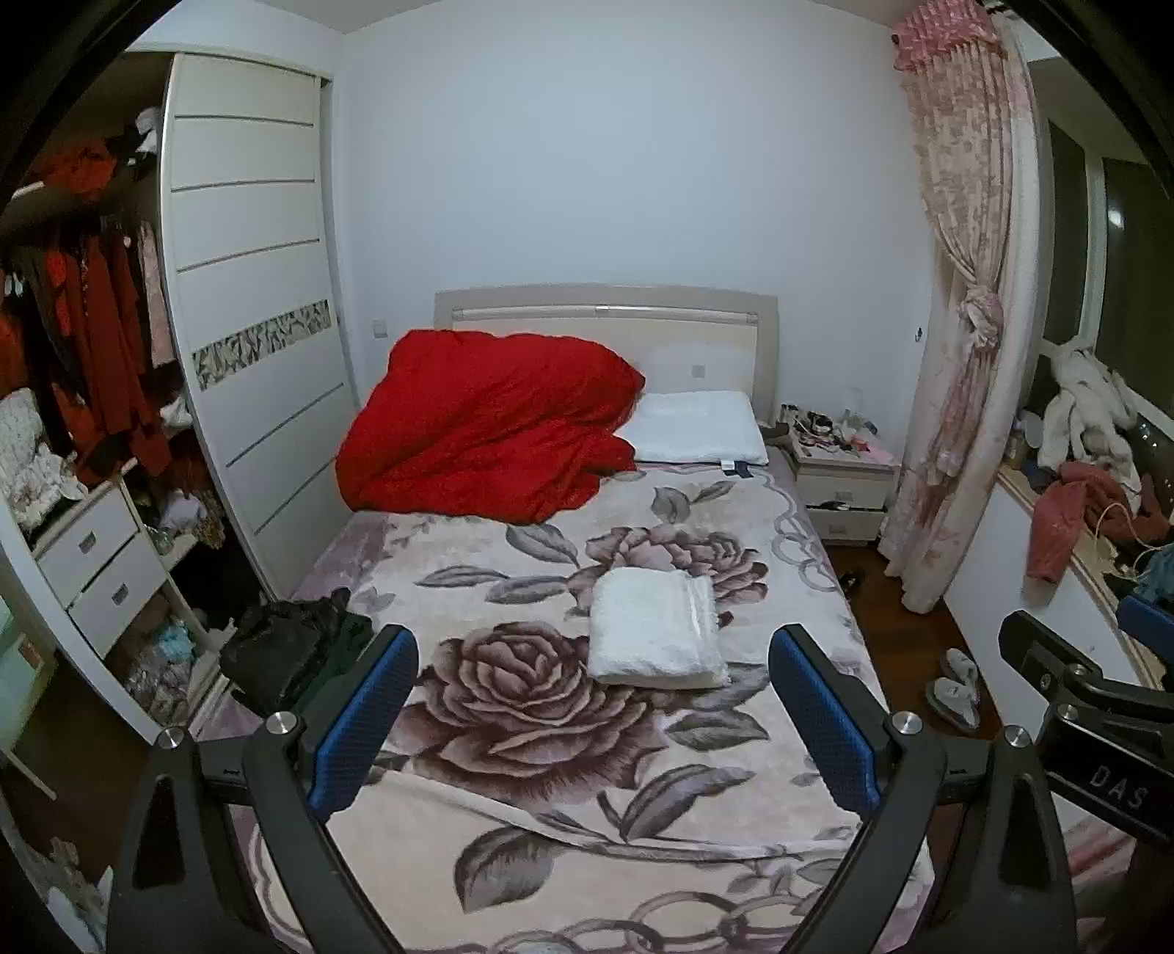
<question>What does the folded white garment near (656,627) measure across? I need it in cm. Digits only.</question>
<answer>26.0</answer>
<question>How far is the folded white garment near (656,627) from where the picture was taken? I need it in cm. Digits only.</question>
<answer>85.2</answer>
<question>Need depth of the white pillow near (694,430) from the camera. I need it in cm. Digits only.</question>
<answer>159.9</answer>
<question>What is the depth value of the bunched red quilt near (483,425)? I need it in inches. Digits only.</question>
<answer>51.4</answer>
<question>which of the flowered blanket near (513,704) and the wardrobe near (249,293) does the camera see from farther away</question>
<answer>wardrobe</answer>
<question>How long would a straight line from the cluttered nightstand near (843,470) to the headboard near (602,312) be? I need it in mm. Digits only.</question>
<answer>1159</answer>
